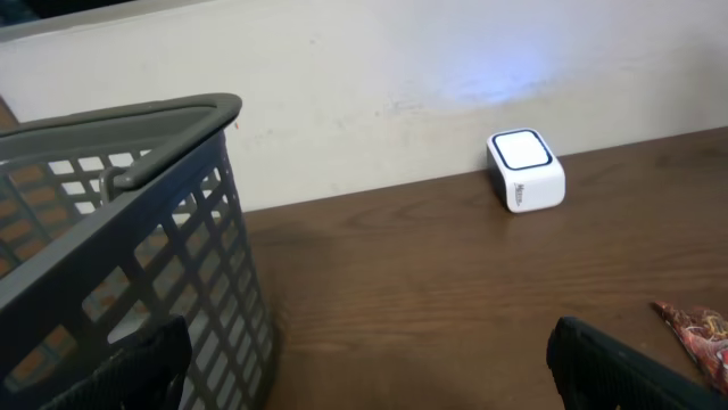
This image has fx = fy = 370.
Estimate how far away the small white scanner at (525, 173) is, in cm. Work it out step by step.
Real size ≈ 13.3 cm
Endpoints: (517, 130), (533, 210)
Size in the image = √((533 − 517)² + (210 − 130)²) = 82 px
Distance = focal length × real size / size in the image = 370 × 13.3 / 82 = 60.0 cm
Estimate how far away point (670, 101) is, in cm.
64.6
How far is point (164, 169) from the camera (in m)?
0.202
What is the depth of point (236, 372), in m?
0.293
